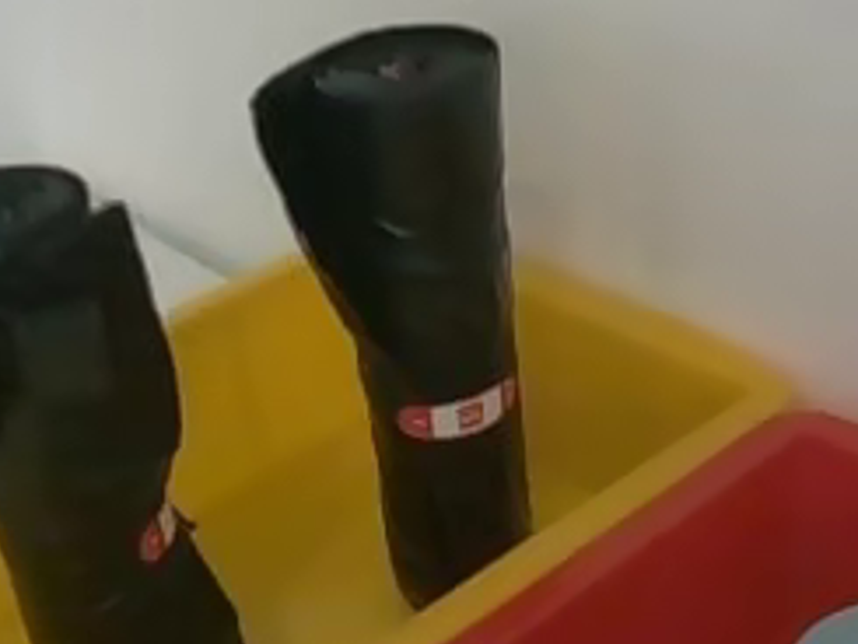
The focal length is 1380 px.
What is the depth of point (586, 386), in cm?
41.7
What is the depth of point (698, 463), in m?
0.34
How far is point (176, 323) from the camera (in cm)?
43.5
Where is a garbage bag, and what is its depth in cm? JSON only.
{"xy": [376, 131], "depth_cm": 30.9}
